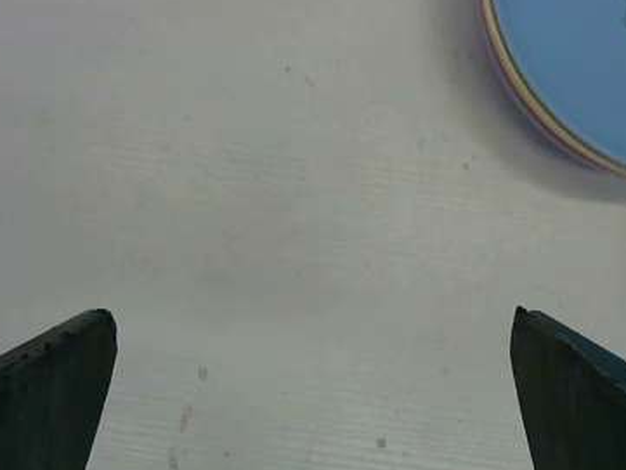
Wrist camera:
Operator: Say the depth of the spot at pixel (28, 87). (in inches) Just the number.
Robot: 12.9
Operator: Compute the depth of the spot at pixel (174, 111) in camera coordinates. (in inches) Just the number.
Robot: 13.1
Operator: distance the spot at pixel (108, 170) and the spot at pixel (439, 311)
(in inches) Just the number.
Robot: 6.9
